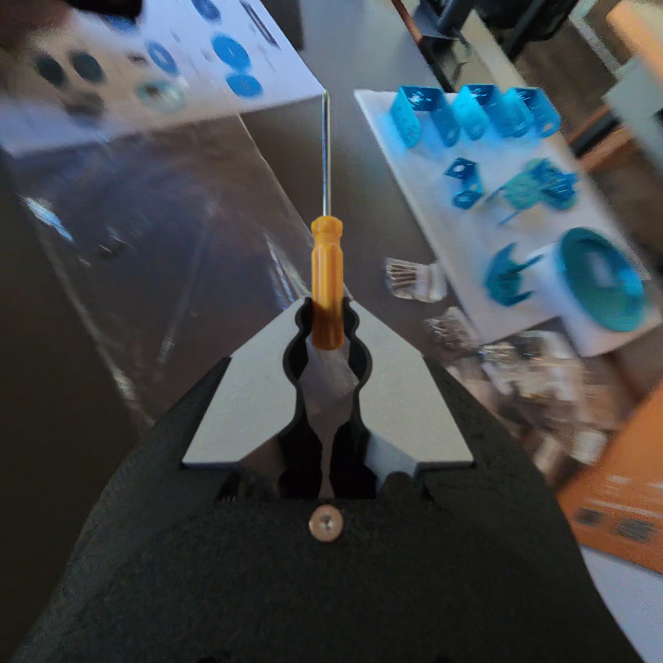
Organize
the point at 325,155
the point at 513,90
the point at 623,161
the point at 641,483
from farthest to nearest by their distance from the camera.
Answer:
the point at 623,161 > the point at 513,90 > the point at 641,483 > the point at 325,155

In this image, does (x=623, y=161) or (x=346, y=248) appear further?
(x=623, y=161)

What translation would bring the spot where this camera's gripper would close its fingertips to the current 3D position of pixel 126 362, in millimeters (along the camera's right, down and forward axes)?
(-129, 35, 24)

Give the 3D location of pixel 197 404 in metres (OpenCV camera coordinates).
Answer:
(-0.038, 0.020, 0.078)

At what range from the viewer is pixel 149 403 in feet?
0.566

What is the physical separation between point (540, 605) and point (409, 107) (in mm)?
376

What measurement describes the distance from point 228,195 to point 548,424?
1.094 ft

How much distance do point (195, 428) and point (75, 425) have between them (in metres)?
0.147

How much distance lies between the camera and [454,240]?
28.2 centimetres

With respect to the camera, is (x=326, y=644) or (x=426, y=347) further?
(x=426, y=347)

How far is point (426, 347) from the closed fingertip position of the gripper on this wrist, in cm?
12.0

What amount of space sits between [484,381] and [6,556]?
314mm

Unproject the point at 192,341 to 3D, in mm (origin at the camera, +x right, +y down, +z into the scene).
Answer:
(-95, 7, 191)

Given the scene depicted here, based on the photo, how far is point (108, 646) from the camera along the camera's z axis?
0.037 m

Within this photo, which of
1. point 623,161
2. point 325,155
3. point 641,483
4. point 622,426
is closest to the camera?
point 325,155

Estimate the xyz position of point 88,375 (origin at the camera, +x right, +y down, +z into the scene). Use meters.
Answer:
(-0.148, 0.027, 0.169)

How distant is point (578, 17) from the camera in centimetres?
279.2

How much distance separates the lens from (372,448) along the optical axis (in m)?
0.070

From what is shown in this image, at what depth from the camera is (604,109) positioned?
1.735 metres

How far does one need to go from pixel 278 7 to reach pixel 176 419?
18.91 inches

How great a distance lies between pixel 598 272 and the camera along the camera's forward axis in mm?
300

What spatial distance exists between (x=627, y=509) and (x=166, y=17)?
55.9 centimetres

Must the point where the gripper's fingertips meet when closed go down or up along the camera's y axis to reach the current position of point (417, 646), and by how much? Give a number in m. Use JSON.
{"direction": "down", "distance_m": 0.057}

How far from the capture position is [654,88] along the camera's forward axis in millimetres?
728

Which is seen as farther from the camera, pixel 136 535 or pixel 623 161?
pixel 623 161

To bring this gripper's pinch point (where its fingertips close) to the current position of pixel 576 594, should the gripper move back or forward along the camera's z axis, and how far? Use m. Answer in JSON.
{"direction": "back", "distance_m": 0.108}

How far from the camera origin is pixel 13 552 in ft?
0.452
